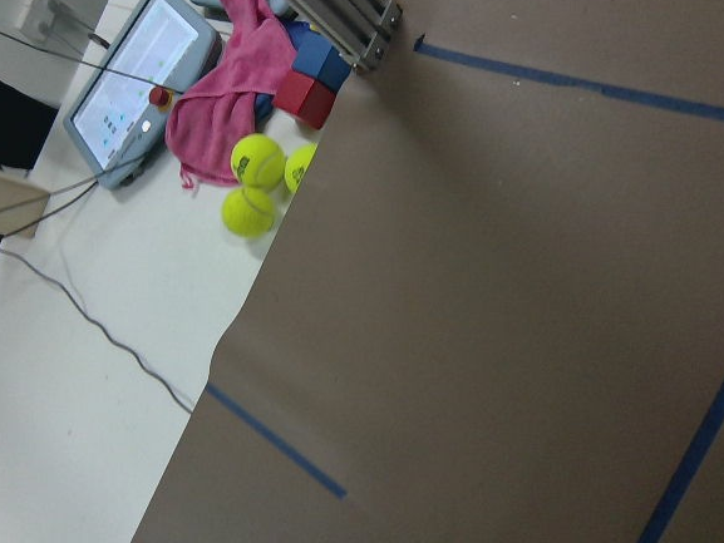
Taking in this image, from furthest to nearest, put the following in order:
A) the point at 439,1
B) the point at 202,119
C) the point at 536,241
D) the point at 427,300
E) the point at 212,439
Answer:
the point at 202,119, the point at 212,439, the point at 439,1, the point at 427,300, the point at 536,241

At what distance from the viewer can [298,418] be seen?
1.752 feet

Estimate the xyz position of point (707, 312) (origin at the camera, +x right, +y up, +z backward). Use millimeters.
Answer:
(229, -28, -393)

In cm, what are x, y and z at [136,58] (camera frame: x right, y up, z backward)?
(-32.5, 30.7, -83.0)

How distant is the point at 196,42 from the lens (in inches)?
30.03

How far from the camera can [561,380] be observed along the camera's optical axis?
43.1 cm

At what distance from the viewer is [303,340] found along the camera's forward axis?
0.543 meters

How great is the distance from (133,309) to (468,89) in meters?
0.524

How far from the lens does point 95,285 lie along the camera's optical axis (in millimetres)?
822

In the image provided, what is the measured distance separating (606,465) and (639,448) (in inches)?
0.99

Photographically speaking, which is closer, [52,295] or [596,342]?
[596,342]

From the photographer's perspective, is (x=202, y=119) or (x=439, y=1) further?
(x=202, y=119)

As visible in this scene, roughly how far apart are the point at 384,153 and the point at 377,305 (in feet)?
0.452

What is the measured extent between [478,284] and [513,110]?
5.65 inches

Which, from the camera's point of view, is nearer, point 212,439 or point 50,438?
point 212,439

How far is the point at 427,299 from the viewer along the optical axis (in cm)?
49.0

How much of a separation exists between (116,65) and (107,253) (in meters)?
0.282

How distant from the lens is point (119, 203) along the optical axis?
0.826 m

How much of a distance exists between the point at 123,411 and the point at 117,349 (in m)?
0.084

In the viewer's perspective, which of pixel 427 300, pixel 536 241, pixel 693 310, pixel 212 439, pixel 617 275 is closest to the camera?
pixel 693 310

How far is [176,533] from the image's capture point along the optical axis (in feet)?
1.917

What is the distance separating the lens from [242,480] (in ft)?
1.818

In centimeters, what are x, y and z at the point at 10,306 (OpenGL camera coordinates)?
(-54.0, -5.4, -88.5)
